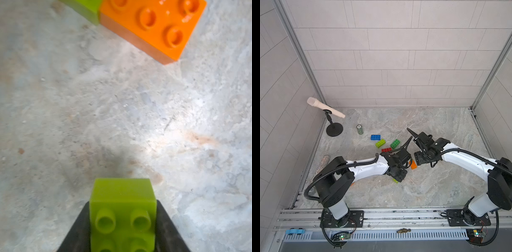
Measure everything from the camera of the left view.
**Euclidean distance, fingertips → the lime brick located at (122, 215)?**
2cm.

